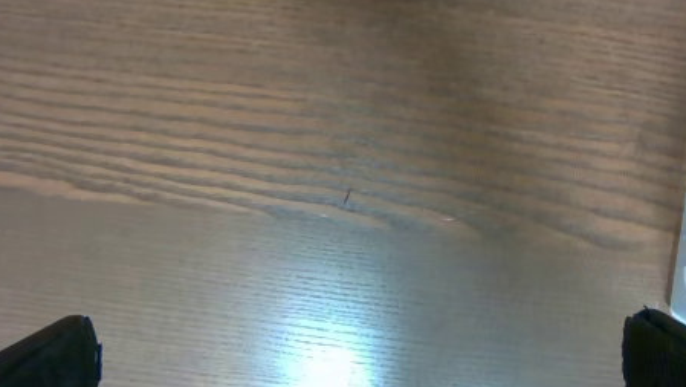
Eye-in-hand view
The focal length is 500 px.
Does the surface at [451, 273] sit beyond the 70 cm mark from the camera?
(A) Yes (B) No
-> (B)
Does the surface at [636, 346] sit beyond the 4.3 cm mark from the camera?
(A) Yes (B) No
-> (A)
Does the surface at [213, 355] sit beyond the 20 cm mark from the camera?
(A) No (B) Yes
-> (B)
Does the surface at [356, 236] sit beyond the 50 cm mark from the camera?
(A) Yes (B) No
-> (B)
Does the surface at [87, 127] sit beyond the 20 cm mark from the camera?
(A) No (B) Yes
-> (B)
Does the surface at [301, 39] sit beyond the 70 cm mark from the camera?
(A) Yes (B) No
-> (B)
